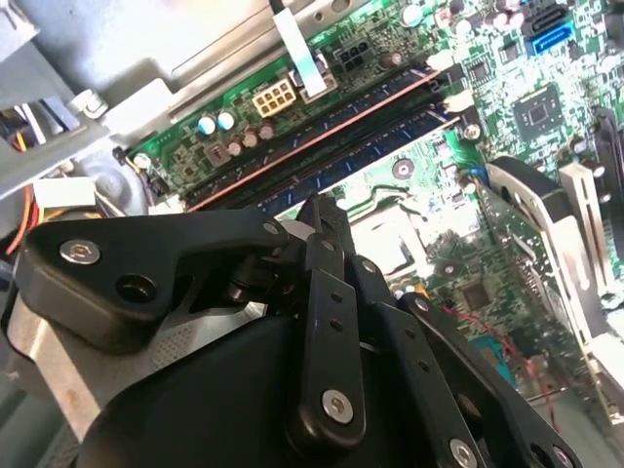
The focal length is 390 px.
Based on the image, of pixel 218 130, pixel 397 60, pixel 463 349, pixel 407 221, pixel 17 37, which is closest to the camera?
pixel 463 349

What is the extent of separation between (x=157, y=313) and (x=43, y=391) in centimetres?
3.0

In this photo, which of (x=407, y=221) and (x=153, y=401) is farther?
(x=407, y=221)

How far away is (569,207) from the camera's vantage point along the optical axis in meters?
0.148

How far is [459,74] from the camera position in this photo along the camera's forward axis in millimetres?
169

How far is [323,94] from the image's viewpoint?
183mm

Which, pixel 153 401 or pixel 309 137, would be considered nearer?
pixel 153 401

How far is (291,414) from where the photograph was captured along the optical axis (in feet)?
0.202

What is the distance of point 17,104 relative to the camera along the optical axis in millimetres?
155

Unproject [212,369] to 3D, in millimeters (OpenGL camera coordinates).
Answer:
(-17, -23, -66)

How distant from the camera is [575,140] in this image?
0.202m

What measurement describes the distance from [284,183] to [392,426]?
14.8 cm

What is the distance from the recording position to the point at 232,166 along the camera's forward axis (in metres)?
0.197

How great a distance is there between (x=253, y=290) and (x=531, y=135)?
174 millimetres

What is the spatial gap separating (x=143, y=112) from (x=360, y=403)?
18.6 cm

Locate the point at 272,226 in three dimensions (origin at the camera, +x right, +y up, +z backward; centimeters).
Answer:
(-1.1, 0.2, -11.4)

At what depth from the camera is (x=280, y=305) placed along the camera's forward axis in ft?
0.355

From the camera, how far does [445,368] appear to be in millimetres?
101

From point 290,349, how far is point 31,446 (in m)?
0.191

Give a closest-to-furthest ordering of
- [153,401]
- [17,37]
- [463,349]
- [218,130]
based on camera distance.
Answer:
[153,401] < [463,349] < [17,37] < [218,130]

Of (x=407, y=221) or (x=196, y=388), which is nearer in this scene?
(x=196, y=388)

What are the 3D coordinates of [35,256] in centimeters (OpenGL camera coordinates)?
(-4.6, -0.4, -6.3)

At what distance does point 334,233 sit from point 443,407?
2.85 inches
